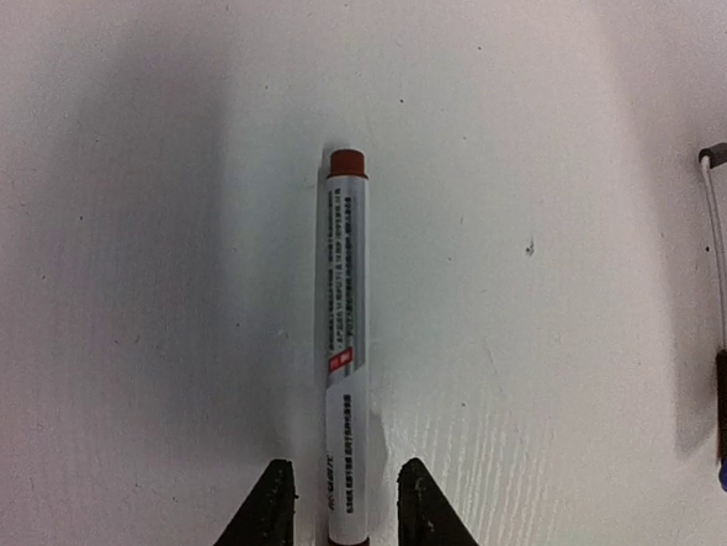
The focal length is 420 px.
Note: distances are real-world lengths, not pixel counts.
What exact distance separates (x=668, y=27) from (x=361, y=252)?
9.44 inches

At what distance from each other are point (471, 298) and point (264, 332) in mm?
60

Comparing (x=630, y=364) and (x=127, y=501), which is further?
(x=630, y=364)

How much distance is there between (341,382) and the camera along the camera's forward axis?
102 mm

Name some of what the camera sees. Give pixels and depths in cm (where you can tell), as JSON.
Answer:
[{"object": "white marker", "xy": [346, 342], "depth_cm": 10.3}, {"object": "thin white wire", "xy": [718, 254]}]

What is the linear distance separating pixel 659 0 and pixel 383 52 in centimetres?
21.1

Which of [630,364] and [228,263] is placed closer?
[228,263]

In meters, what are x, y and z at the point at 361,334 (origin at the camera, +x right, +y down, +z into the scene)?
(0.000, 0.015, 0.104)

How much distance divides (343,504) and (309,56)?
128 mm

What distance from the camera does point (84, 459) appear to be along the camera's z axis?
9.1cm

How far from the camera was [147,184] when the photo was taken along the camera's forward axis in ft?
0.330

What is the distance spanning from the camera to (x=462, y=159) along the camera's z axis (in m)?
0.124

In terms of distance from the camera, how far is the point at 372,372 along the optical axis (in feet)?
0.374

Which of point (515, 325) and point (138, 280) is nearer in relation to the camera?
point (138, 280)

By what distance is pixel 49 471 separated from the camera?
0.286ft

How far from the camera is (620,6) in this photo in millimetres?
161

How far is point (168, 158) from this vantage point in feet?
0.336

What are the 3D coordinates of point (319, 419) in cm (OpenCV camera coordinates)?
(-1.2, 4.0, 11.0)
